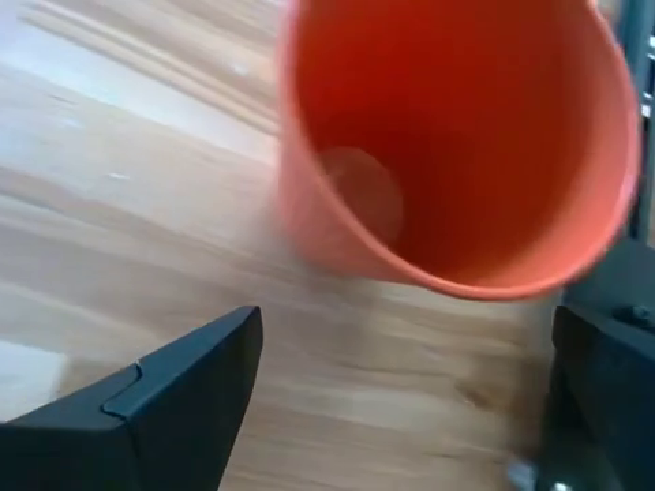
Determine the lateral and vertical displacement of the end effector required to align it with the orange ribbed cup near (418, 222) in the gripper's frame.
Right: 7 mm, then up: 3 mm.
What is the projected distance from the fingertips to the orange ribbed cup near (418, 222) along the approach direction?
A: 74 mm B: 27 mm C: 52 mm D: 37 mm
A
